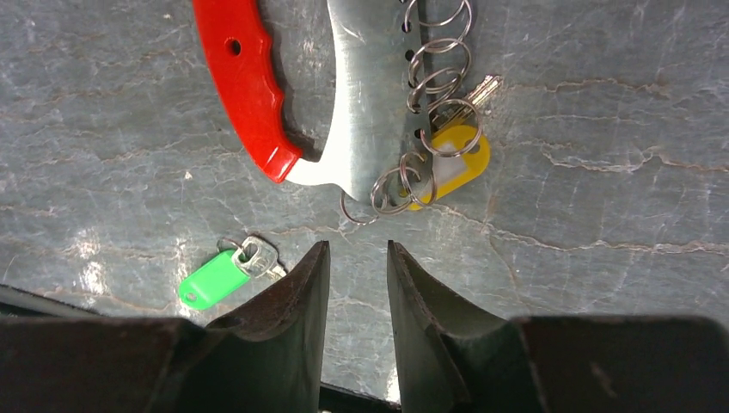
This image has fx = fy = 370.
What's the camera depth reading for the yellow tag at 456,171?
15.1cm
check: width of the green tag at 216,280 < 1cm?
No
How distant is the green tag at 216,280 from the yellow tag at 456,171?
14.4cm
